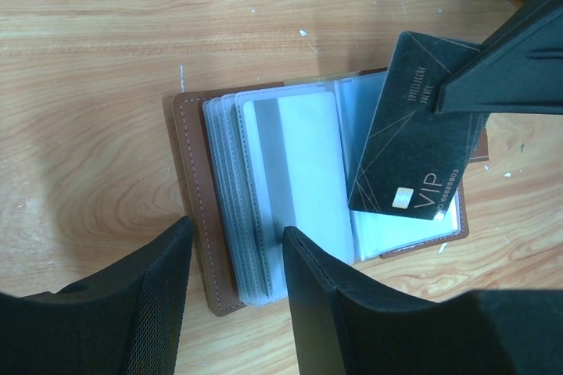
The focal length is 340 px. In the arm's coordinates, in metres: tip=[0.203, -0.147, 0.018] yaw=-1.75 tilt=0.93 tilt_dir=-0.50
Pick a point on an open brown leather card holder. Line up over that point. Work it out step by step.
Open brown leather card holder: at (195, 180)
Going straight down, the gripper lands at: (235, 232)
Offset right in the image ≈ -0.017 m
Offset up in the image ≈ 0.023 m
Image right, in the arm's axes = (cos(yaw), sin(yaw)) = (cos(-1.75), sin(-1.75)) = (-0.178, -0.984)
Image up, in the arm's axes = (-sin(yaw), cos(yaw)) = (0.984, -0.178)
Move = offset right × image right + offset up × image up = -0.017 × (-0.178, -0.984) + 0.023 × (0.984, -0.178) = (0.026, 0.013) m
Goal = tip + move = (0.203, -0.147) + (0.026, 0.013) = (0.229, -0.134) m
Distance to move = √(0.026² + 0.013²) = 0.029 m
Already lined up (within 0.02 m)? 0.029 ≥ 0.02, so no
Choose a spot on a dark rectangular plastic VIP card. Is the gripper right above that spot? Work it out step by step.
Dark rectangular plastic VIP card: at (412, 168)
Going straight down, the gripper lands at: (235, 232)
Offset right in the image ≈ 0.086 m
Offset up in the image ≈ 0.032 m
Image right, in the arm's axes = (cos(yaw), sin(yaw)) = (cos(-1.75), sin(-1.75)) = (-0.178, -0.984)
Image up, in the arm's axes = (-sin(yaw), cos(yaw)) = (0.984, -0.178)
Move = offset right × image right + offset up × image up = 0.086 × (-0.178, -0.984) + 0.032 × (0.984, -0.178) = (0.016, -0.090) m
Goal = tip + move = (0.203, -0.147) + (0.016, -0.090) = (0.219, -0.237) m
Distance to move = √(0.016² + (-0.090)²) = 0.091 m
Lined up (within 0.02 m)? 0.091 ≥ 0.02, so no
